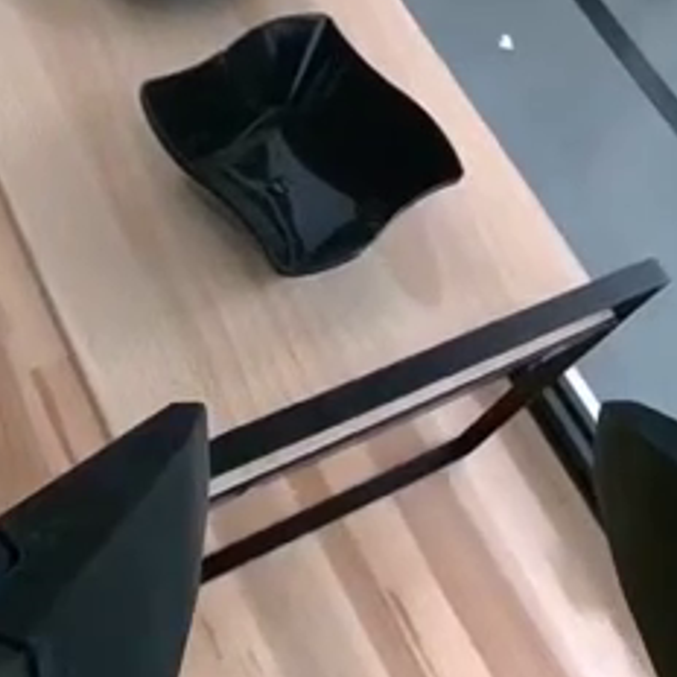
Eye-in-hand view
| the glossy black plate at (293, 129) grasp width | 8.5 cm |
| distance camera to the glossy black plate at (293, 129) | 34.9 cm |
